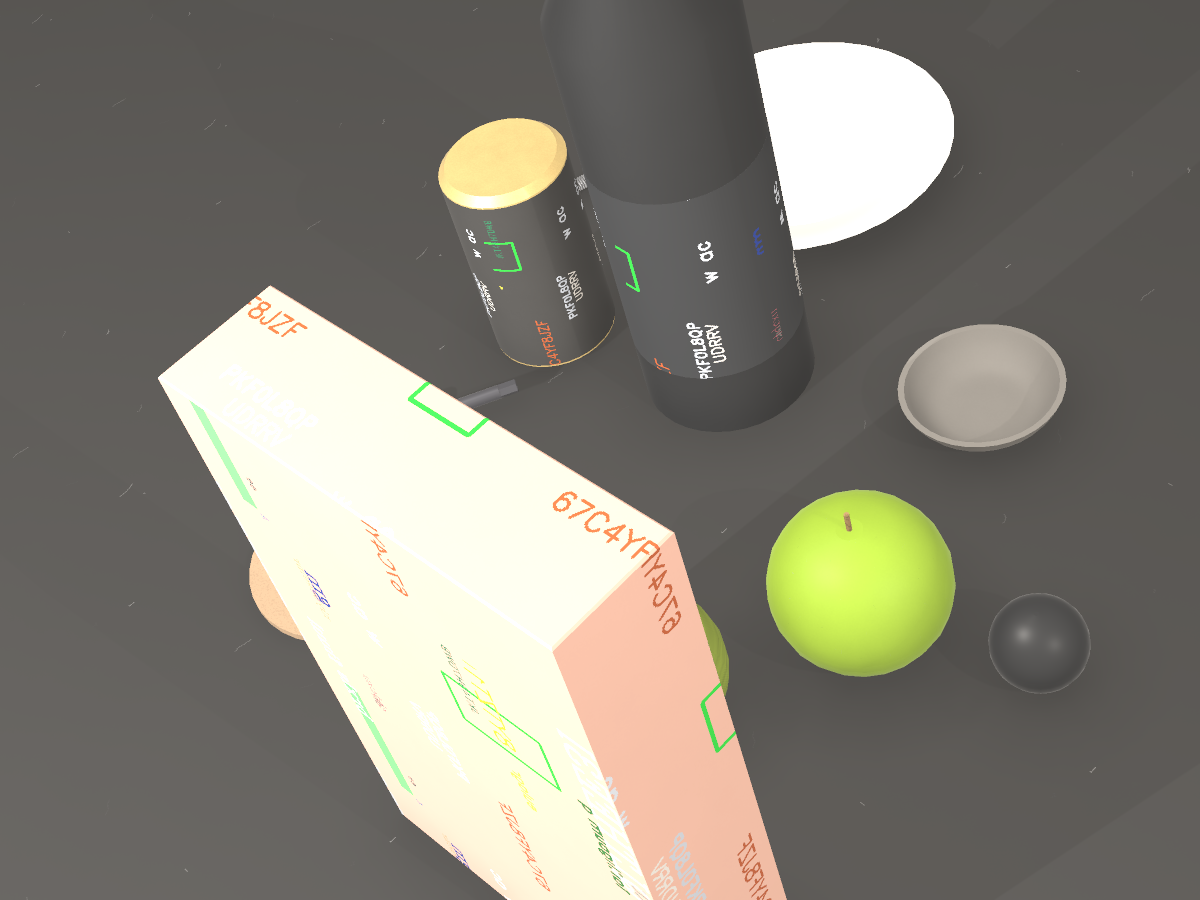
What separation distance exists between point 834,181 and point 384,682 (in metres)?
0.47

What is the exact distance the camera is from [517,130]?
1.00 meters

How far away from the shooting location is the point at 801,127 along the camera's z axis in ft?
3.73

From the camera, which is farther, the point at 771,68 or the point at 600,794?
the point at 771,68

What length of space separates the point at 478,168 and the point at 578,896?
391 millimetres

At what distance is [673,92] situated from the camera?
2.775 ft

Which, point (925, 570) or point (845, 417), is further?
point (845, 417)

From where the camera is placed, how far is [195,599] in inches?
39.69

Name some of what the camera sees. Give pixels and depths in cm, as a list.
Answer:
- ball (1039, 643): 83.5 cm
- can (528, 241): 99.0 cm

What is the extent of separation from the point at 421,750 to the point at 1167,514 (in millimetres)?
365

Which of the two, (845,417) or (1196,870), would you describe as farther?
(845,417)

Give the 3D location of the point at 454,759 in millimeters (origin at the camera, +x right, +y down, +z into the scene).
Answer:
(-55, 116, 749)

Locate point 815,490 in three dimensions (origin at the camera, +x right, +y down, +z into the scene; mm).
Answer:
(104, 20, 966)

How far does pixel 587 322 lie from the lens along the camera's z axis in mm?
1043

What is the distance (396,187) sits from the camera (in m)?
1.19

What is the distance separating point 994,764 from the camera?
846 mm

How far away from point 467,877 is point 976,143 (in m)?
0.50

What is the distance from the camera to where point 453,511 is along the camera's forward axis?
612 mm
